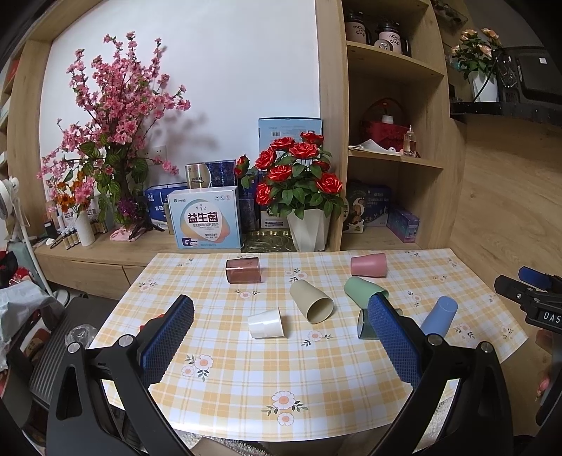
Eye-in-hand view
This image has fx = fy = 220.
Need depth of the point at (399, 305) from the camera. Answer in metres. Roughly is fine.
I'd say 0.48 metres.
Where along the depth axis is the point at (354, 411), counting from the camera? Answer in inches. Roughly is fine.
It's roughly 10 inches from the lens.
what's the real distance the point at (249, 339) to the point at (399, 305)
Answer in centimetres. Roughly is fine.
It's about 39 centimetres.
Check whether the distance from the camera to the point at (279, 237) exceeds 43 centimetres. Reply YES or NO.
YES.
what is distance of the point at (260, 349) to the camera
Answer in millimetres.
Around 393 millimetres.
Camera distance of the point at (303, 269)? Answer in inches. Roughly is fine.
Roughly 26 inches from the viewpoint.
